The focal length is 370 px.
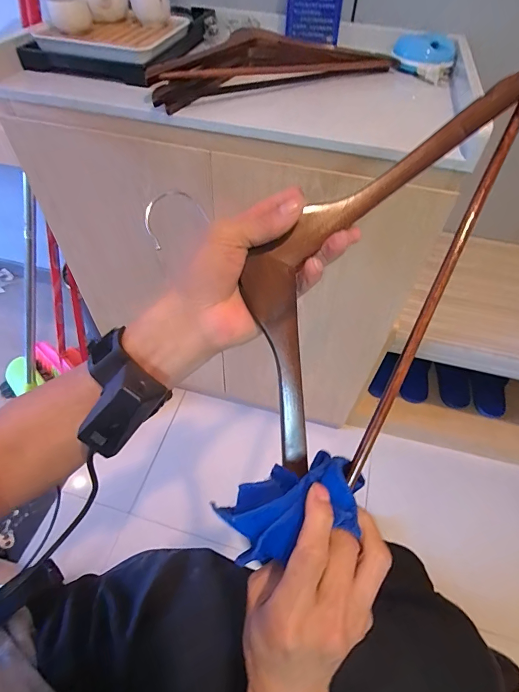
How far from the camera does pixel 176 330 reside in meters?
0.266

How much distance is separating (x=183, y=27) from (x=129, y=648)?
89.7cm

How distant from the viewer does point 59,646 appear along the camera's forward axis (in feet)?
1.062

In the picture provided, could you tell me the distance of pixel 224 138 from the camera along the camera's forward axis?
53.8cm

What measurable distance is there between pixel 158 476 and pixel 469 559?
86.8 centimetres

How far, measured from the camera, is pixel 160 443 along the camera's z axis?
43.21 inches

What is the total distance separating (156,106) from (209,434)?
0.857 meters

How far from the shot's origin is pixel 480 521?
3.368 feet

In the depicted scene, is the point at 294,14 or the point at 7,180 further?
the point at 7,180

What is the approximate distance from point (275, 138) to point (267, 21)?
0.425 metres

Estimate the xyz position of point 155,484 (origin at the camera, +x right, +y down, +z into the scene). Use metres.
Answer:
(-0.294, 0.390, 1.042)

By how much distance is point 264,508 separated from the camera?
0.240 metres

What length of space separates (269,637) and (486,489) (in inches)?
42.79

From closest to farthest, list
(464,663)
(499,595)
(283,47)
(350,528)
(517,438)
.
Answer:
(350,528), (464,663), (283,47), (499,595), (517,438)

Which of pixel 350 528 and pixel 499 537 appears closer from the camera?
pixel 350 528

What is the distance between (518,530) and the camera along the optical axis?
1.013 meters

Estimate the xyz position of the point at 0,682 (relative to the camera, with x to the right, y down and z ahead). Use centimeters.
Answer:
(-19.3, 25.1, 27.6)

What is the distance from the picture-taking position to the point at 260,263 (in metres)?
0.276

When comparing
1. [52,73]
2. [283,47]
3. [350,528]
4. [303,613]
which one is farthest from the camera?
[283,47]

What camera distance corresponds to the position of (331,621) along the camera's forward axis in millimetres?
220

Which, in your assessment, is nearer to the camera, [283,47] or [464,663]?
[464,663]

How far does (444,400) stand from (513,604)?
52.6 centimetres

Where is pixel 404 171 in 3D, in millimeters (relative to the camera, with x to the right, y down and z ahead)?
(111, -133, 283)
